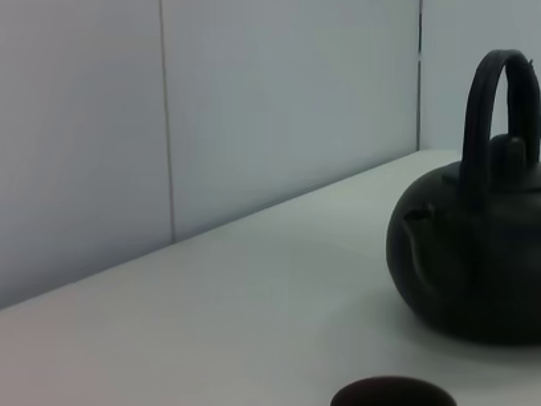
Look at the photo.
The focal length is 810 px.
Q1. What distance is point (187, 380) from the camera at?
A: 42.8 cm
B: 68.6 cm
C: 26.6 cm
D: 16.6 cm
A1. A

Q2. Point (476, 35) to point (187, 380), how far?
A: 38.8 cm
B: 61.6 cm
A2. B

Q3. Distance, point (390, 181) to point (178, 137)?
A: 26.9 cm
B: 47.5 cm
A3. A

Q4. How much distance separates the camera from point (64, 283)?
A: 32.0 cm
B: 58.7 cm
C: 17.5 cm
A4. B

